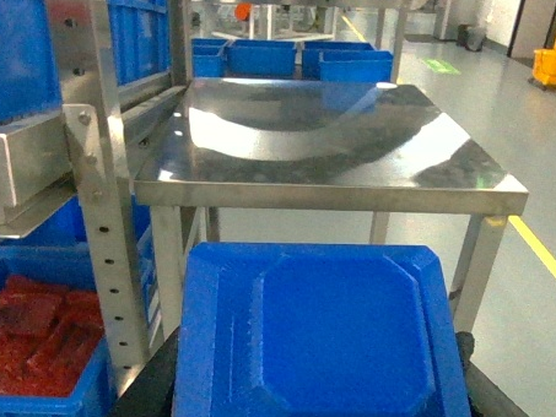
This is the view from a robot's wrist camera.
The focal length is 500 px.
Operator: Please estimate how far the spot at pixel 447,123 lies from the spot at pixel 401,151. Give it in mm.
Robot: 203 mm
Operator: Please estimate how far the spot at pixel 155,211 lies from the spot at pixel 485,216. Give it in mm.
Robot: 476 mm
Operator: Please estimate how far the spot at pixel 21,286 lies from the spot at pixel 460,206. Give it in mm.
Robot: 910 mm
Operator: How far from the camera would you say the spot at pixel 460,206 is? Give it in mm.
Robot: 707 mm
Operator: Compute the depth of the spot at pixel 155,211 in camera coordinates. Give it in mm.
Robot: 700 mm
Operator: in the picture how much farther away the spot at pixel 21,286 is than the spot at pixel 485,216
Give it in mm.
Robot: 335 mm
Operator: Tell me how far into the scene the spot at pixel 64,178 sits, measured from the camera. Give it in mm.
Robot: 580 mm
Operator: Is the spot at pixel 401,151 nearer to the point the photo was taken from than the spot at pixel 447,123?
Robot: Yep
